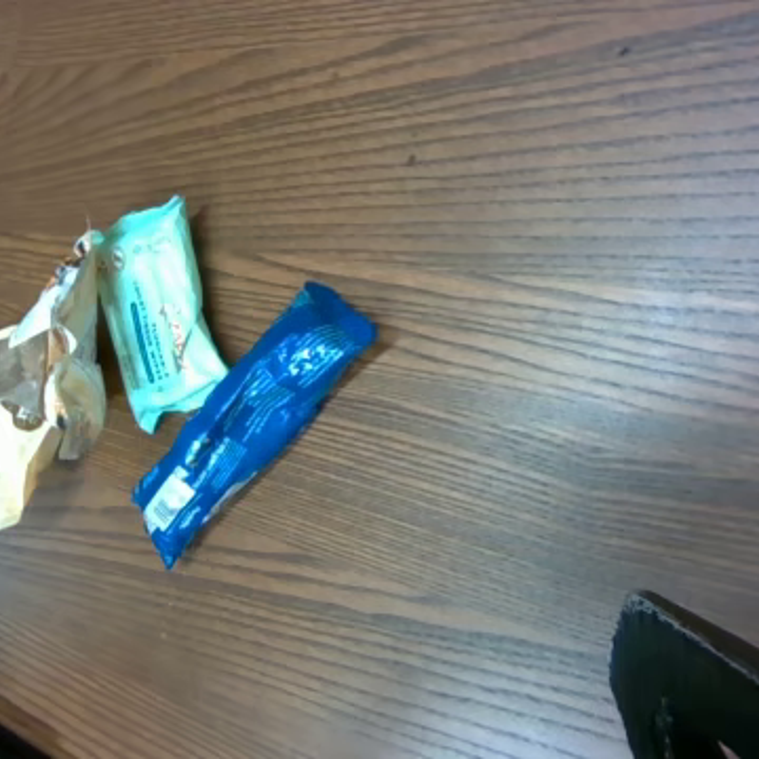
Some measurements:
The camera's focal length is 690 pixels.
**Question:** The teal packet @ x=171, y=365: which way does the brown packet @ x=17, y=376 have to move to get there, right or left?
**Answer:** right

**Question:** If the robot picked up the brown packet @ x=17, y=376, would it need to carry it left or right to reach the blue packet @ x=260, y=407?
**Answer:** right

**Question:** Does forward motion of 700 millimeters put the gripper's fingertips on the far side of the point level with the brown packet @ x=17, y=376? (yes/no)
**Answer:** yes

